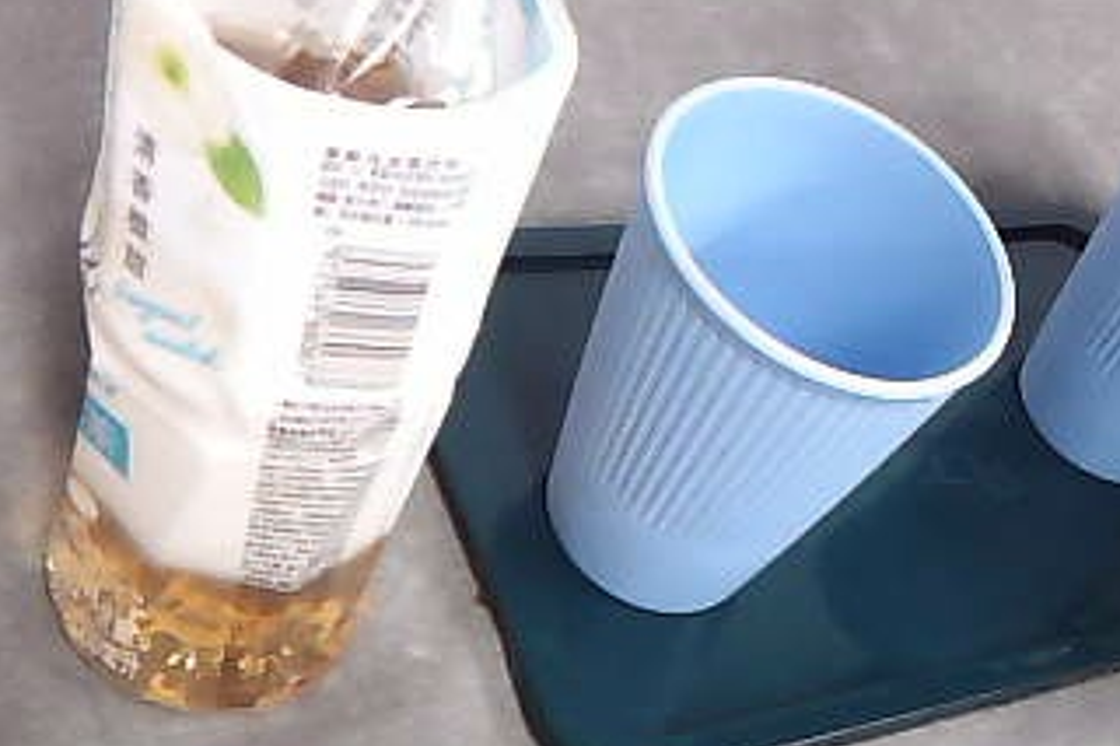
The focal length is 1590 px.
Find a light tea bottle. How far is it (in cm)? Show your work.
Pixel: (313, 246)
Opposite edges: (88, 199), (505, 249)
Size in the image = sqrt((505 - 88)**2 + (249 - 199)**2) = 420 px
Physical size ~ 6.2 cm
Distance from the camera = focal length * physical size / size in the image = 1590 * 6.2 / 420 = 23.5 cm
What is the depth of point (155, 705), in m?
0.333
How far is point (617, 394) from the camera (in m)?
0.337
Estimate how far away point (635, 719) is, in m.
0.370
